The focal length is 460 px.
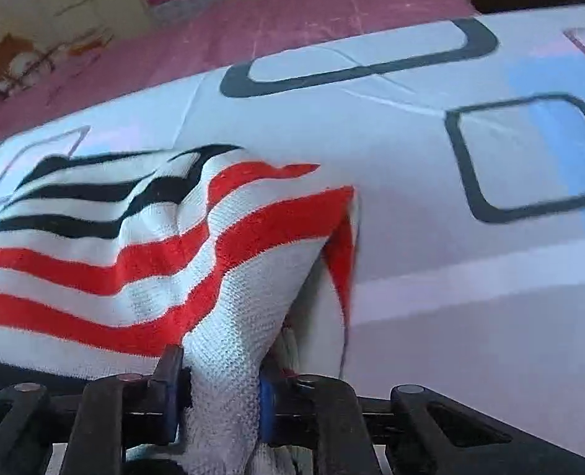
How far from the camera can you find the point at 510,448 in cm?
6.5

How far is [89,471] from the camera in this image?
5.6 centimetres

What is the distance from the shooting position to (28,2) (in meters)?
1.967

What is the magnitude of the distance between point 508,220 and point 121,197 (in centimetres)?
19.4

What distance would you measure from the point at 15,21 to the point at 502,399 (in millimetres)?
2513

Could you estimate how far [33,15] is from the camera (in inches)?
79.06

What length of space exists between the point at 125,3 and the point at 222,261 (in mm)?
2587

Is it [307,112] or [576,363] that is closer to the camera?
[576,363]

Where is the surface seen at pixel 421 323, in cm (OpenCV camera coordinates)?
(5.4, 3.5, 18.5)

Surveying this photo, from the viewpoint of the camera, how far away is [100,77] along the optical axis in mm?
1548

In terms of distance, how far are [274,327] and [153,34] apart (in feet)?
6.466

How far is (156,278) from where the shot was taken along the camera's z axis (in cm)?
16.2

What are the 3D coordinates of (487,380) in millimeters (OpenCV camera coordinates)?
(75, 53, 158)

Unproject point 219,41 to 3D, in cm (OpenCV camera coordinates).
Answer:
(-20.2, -58.3, 126.8)

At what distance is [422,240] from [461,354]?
6.5 centimetres

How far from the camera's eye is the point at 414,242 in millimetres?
217

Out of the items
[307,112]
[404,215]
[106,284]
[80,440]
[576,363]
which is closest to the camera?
[80,440]

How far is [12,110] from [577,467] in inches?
74.62

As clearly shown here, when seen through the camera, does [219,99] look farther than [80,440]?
Yes

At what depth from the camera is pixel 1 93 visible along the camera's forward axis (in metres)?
1.637

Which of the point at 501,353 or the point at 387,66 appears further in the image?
the point at 387,66

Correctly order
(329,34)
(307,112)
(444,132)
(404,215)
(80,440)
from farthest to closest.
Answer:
(329,34) > (307,112) > (444,132) > (404,215) > (80,440)

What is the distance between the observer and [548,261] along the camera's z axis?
18.7cm
